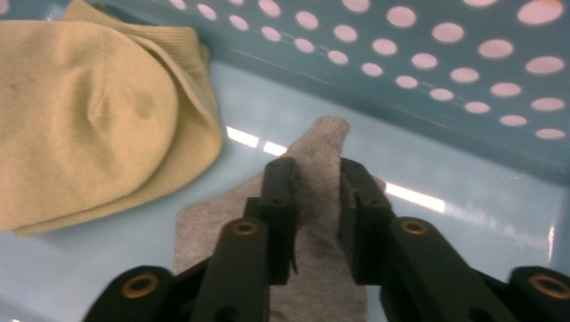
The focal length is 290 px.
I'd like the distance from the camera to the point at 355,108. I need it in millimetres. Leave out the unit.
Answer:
138
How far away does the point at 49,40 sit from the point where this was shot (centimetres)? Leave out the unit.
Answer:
11.6
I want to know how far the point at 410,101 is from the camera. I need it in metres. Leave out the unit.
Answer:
0.130
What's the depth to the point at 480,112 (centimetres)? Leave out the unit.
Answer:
12.0
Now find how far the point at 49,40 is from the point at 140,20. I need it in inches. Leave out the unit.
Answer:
1.7
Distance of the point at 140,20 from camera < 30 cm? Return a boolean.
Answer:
true
